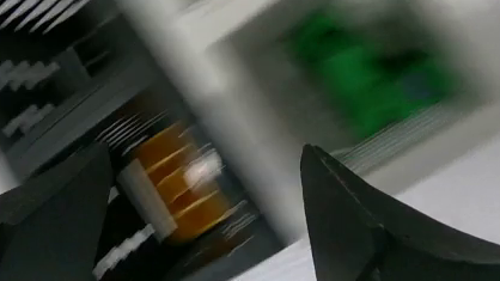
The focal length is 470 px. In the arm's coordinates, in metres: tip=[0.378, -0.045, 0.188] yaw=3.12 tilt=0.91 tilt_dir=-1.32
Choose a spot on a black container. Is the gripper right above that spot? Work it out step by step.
Black container: pixel (80, 68)
Going straight down, the gripper lands at: (240, 143)
Gap right in the picture ≈ -0.141 m
Gap up in the picture ≈ 0.035 m
Picture right, in the arm's axes = (cos(yaw), sin(yaw)) = (cos(3.12), sin(3.12)) = (-1.000, 0.022)
Picture up, in the arm's axes = (-sin(yaw), cos(yaw)) = (-0.022, -1.000)
Move = gap right × picture right + gap up × picture up = -0.141 × (-1.000, 0.022) + 0.035 × (-0.022, -1.000) = (0.140, -0.038) m
Goal = tip + move = (0.378, -0.045) + (0.140, -0.038) = (0.518, -0.083) m
Length of the move = √(0.140² + (-0.038)²) = 0.145 m
Lined up (within 0.02 m)? 0.145 ≥ 0.02, so no
